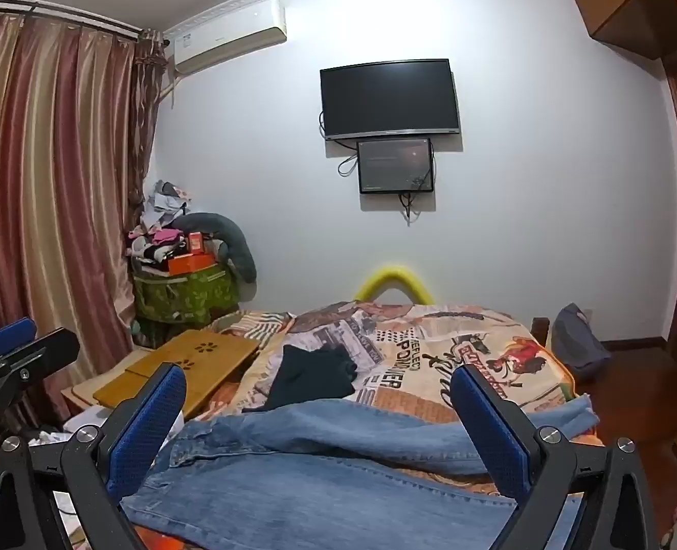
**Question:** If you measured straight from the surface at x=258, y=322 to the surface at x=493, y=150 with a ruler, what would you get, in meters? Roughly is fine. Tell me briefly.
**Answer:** Somewhere around 1.5 meters.

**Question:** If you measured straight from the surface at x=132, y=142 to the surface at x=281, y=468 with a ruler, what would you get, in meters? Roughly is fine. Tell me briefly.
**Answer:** Somewhere around 2.2 meters.

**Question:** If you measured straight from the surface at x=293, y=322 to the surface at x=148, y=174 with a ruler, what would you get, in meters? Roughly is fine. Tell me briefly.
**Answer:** Somewhere around 1.8 meters.

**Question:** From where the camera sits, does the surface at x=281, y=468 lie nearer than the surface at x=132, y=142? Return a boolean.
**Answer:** true

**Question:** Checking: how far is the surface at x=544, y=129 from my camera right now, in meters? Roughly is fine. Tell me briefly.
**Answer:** 1.4 meters.

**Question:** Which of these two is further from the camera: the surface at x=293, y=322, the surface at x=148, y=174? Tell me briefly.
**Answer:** The surface at x=148, y=174, I'd say.

